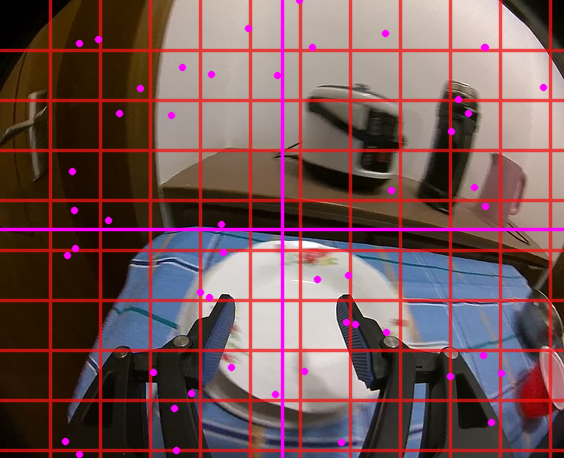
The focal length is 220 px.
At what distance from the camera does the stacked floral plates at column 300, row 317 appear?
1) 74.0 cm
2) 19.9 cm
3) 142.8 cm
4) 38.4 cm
2)
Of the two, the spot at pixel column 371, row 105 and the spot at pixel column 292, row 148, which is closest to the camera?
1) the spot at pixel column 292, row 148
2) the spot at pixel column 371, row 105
2)
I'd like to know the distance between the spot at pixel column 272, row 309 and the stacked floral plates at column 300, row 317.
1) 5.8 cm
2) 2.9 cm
2)
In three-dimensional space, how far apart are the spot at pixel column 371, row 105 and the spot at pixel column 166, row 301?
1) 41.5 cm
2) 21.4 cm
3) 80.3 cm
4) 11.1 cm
1)
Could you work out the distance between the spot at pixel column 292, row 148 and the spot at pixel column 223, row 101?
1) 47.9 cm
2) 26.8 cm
2)
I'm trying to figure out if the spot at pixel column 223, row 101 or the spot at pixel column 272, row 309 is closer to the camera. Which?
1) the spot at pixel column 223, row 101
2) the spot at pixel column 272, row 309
2)
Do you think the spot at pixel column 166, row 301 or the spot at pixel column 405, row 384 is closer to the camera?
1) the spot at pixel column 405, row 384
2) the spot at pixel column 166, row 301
1)
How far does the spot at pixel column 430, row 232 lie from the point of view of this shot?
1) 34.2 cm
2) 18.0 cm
1)
